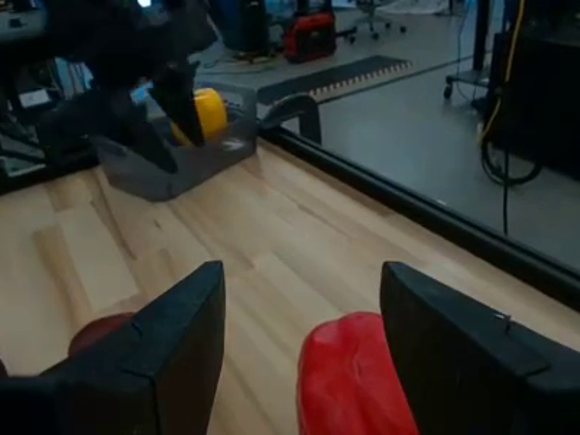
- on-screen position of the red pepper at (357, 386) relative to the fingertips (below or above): Below.
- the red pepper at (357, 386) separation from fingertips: 0.14 metres.
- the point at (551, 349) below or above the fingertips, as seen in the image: Below.
